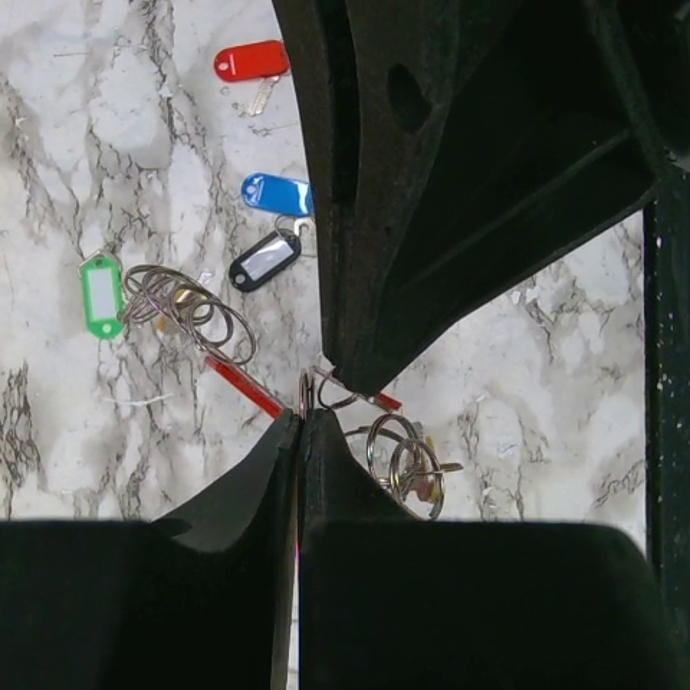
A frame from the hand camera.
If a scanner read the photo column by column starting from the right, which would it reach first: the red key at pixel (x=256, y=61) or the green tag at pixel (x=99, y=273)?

The red key.

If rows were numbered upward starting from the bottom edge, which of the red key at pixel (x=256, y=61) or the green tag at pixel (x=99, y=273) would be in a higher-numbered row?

The red key.

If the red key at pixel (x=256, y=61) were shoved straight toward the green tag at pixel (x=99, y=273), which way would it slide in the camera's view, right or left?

Left.

